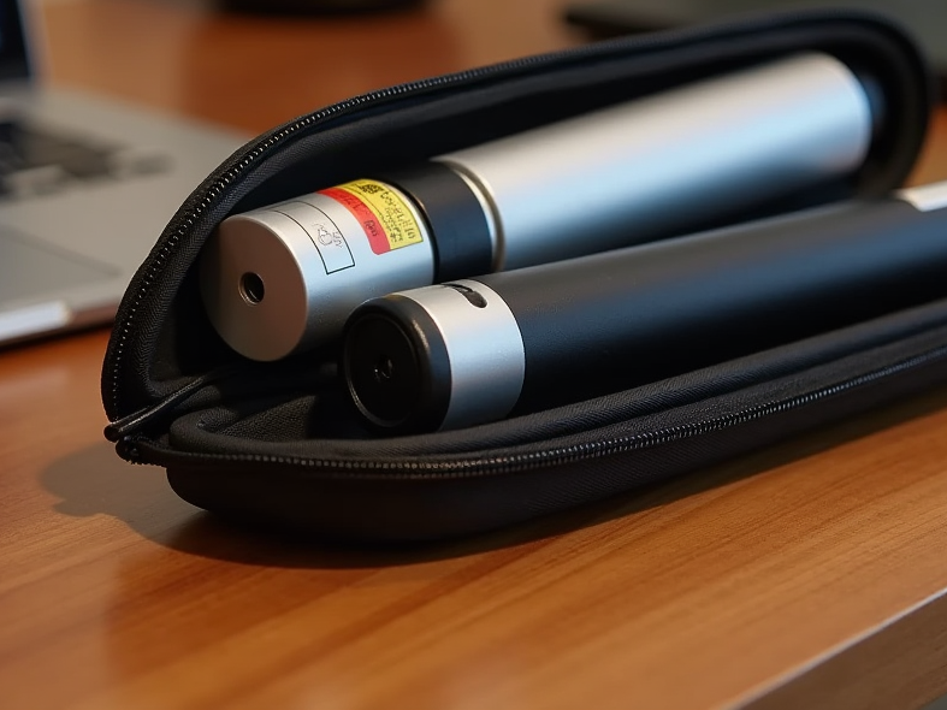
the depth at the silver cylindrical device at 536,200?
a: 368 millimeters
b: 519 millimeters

b

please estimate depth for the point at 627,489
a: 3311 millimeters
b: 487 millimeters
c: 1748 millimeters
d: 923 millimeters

b

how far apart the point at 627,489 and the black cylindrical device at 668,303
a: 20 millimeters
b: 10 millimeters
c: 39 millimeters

c

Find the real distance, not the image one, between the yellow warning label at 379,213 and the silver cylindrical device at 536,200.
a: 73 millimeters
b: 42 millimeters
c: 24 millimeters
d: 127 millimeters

b

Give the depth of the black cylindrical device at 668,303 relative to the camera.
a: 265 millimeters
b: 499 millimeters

b

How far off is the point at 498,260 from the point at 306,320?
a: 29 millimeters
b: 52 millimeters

b

